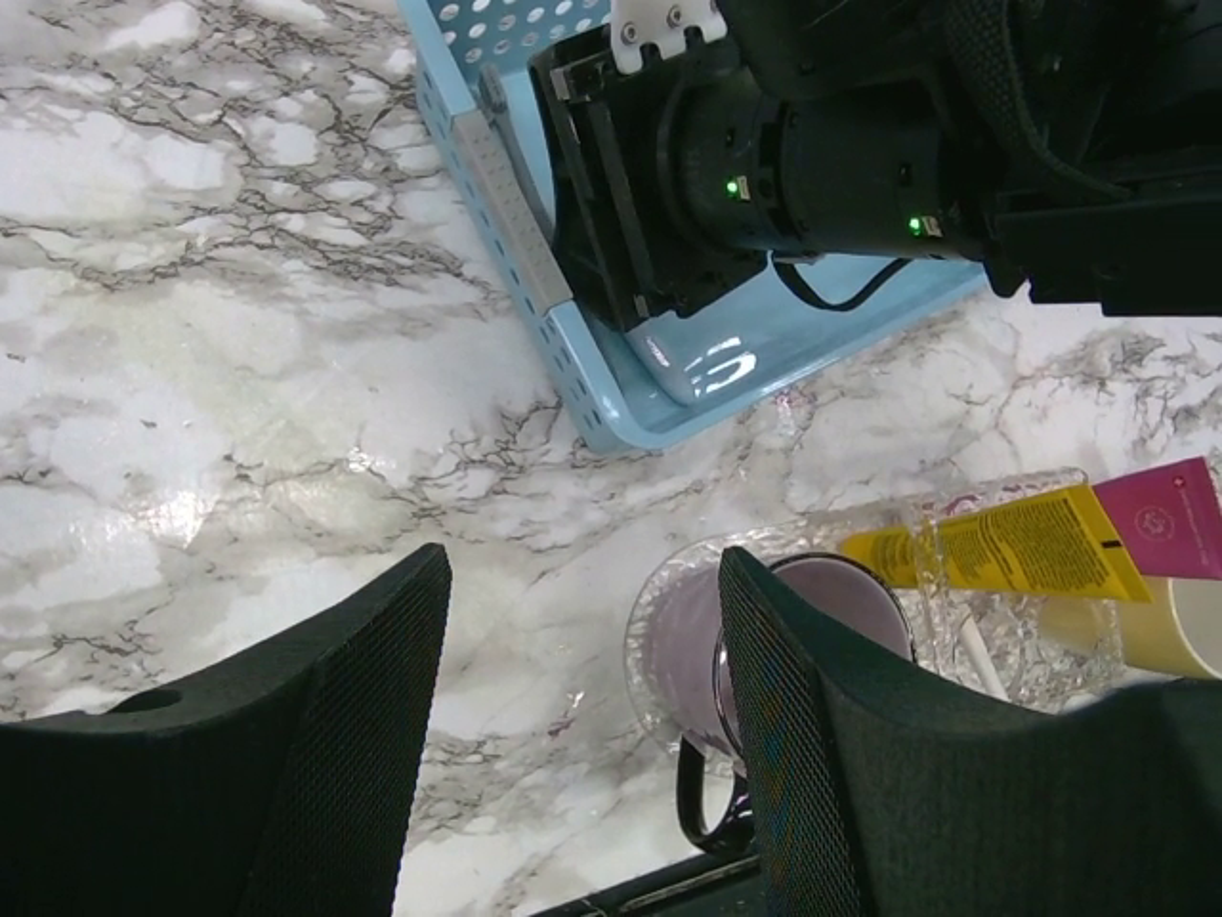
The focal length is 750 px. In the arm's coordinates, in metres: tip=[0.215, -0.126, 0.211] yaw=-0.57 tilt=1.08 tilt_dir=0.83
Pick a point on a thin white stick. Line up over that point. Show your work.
Thin white stick: pixel (969, 635)
Spot straight below the gripper: (469, 586)
Gap right in the picture: about 0.273 m
Gap up in the picture: about -0.025 m
Picture right, in the arm's axes = (cos(yaw), sin(yaw)) = (cos(-0.57), sin(-0.57)) = (0.842, -0.540)
Picture up, in the arm's axes = (-sin(yaw), cos(yaw)) = (0.540, 0.842)
Move = gap right * picture right + gap up * picture up = 0.273 * (0.842, -0.540) + (-0.025) * (0.540, 0.842) = (0.216, -0.168) m
Target = tip + move = (0.215, -0.126) + (0.216, -0.168) = (0.431, -0.294) m
Length of the move = sqrt(0.216^2 + (-0.168)^2) = 0.274 m
Lined up before moving (within 0.02 m)? 0.274 >= 0.02, so no
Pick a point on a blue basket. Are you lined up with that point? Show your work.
Blue basket: pixel (642, 390)
Spot straight below the gripper: (469, 586)
Gap right in the picture: about 0.080 m
Gap up in the picture: about 0.096 m
Picture right, in the arm's axes = (cos(yaw), sin(yaw)) = (cos(-0.57), sin(-0.57)) = (0.842, -0.540)
Picture up, in the arm's axes = (-sin(yaw), cos(yaw)) = (0.540, 0.842)
Move = gap right * picture right + gap up * picture up = 0.080 * (0.842, -0.540) + 0.096 * (0.540, 0.842) = (0.119, 0.038) m
Target = tip + move = (0.215, -0.126) + (0.119, 0.038) = (0.334, -0.088) m
Length of the move = sqrt(0.119^2 + 0.038^2) = 0.125 m
Lined up (within 0.02 m)? 0.125 >= 0.02, so no
